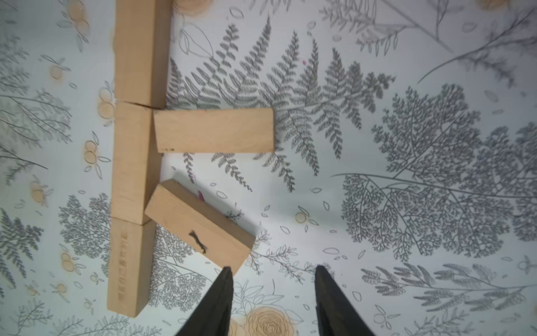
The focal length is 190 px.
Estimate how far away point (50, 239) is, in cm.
15.9
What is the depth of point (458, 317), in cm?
13.5
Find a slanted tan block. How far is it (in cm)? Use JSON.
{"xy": [131, 237], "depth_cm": 13.4}
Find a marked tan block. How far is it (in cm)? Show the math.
Location: (176, 209)
Edges: (153, 193), (246, 258)
Span in pixels = sqrt((246 - 153)^2 + (258 - 193)^2) = 113 px
Real span ≈ 7.6 cm
Depth = focal length * real span / span in pixels = 190 * 7.6 / 113 = 12.8 cm
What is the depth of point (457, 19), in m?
0.11
